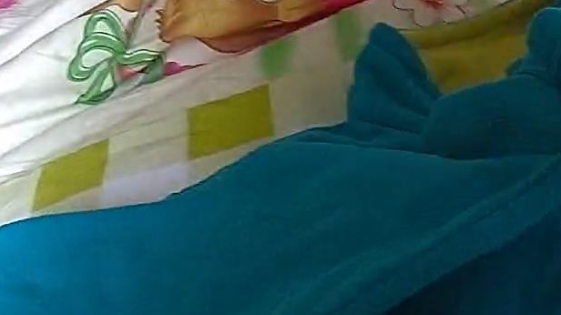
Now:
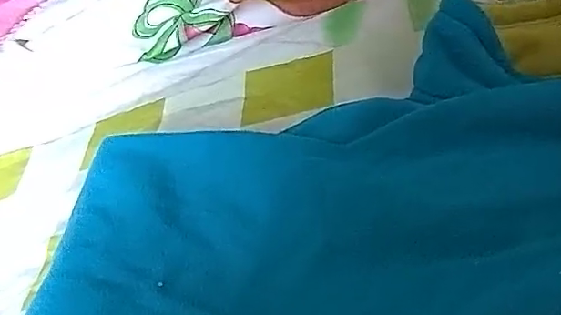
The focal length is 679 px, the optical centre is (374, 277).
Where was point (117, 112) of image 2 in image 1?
[62, 154]
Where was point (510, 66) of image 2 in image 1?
[435, 90]
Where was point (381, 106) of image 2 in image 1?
[320, 135]
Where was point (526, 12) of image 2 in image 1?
[447, 37]
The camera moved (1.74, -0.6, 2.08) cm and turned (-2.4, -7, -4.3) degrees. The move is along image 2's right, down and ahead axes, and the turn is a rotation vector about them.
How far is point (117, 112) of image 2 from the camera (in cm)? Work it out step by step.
In image 1: (62, 154)
Lens distortion: too large to triangulate
Depth ≈ 41.7 cm
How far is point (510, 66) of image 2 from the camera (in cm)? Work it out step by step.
In image 1: (435, 90)
Lens distortion: too large to triangulate
Depth ≈ 31.8 cm
